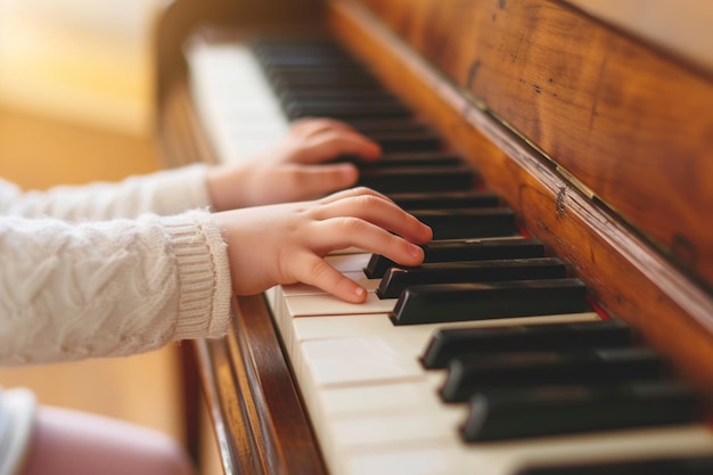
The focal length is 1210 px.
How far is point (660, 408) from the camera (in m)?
0.483
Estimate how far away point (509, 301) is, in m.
0.548
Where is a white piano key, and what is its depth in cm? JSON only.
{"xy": [358, 360], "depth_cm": 51.6}
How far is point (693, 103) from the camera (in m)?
0.501
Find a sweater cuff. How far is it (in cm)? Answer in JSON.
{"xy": [201, 276], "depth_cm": 57.7}
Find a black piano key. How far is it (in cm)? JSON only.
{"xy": [579, 410], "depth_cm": 47.6}
